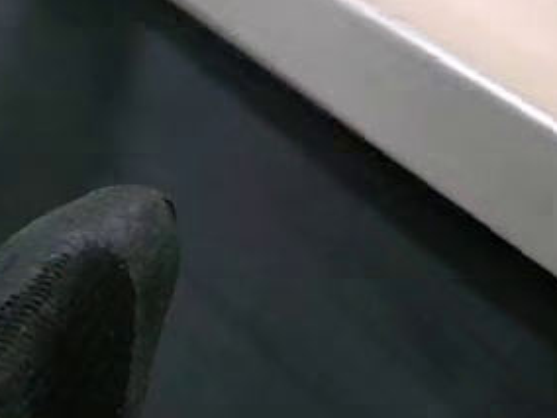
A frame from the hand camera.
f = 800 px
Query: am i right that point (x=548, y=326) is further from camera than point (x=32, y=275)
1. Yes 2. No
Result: 1
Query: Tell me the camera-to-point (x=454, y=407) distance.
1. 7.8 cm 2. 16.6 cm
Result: 2
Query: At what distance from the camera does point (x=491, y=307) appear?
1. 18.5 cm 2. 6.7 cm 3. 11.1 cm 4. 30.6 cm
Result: 1
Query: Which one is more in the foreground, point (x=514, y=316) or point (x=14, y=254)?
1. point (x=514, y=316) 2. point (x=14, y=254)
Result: 2
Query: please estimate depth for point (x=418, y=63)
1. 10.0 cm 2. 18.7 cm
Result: 2
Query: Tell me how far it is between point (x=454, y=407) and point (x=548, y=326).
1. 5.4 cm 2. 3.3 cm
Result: 2
